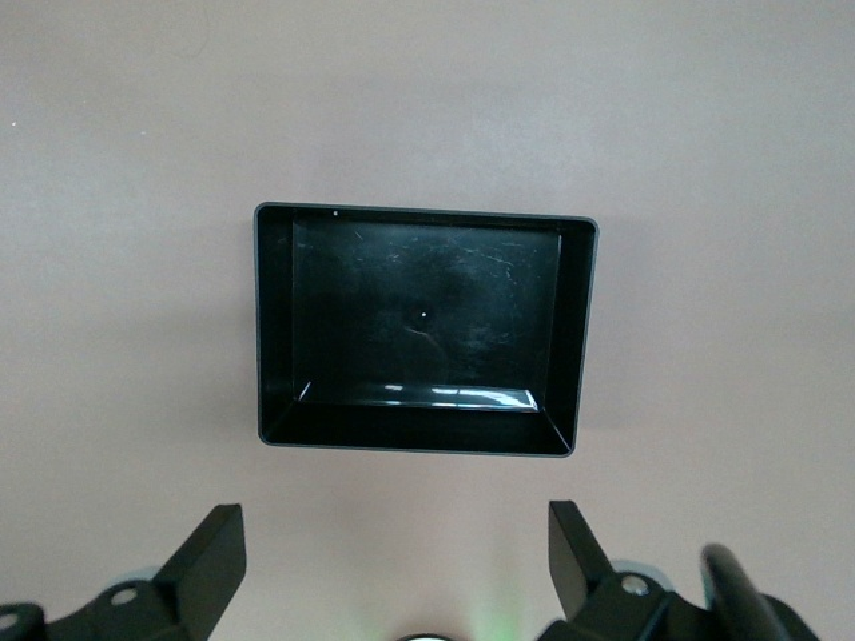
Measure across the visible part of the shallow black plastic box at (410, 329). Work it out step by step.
Real size ≈ 32.8 cm
Edges: (258, 323), (584, 336)
Apparent size = sqrt((584 - 258)^2 + (336 - 323)^2) = 326 px
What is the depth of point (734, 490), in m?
0.638
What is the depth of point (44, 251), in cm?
58.0
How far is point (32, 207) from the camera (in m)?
0.571
